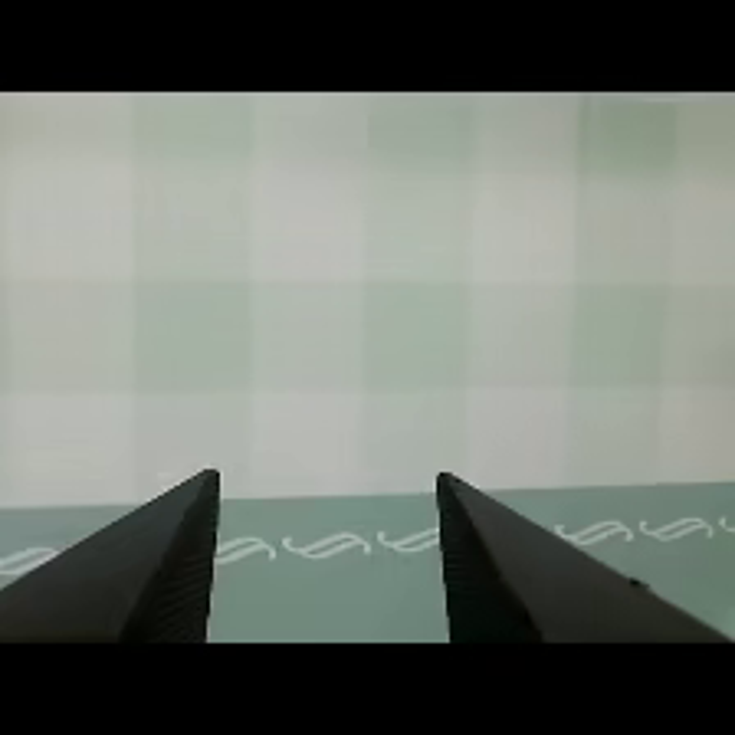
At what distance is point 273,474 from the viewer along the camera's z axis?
278 mm

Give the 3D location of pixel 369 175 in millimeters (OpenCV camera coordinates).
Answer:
(9, -71, 274)

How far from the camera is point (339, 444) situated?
0.923 feet

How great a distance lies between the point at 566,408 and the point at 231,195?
14.5 centimetres

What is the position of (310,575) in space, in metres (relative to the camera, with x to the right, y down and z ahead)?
(-0.012, 0.071, 0.285)

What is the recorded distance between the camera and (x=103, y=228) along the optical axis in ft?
0.851

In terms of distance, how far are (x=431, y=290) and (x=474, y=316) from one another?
0.019 meters

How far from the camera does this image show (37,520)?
265 mm

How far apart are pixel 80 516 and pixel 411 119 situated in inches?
7.01

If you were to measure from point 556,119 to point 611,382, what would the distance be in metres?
0.099

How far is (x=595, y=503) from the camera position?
30.3 centimetres

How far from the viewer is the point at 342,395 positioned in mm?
280

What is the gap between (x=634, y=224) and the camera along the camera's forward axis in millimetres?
293

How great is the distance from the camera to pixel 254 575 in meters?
0.281

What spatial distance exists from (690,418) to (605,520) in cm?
5.2

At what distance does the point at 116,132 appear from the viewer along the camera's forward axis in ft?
0.843

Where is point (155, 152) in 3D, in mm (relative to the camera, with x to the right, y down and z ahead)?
(-62, -75, 260)

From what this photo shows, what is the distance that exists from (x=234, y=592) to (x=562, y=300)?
0.524ft
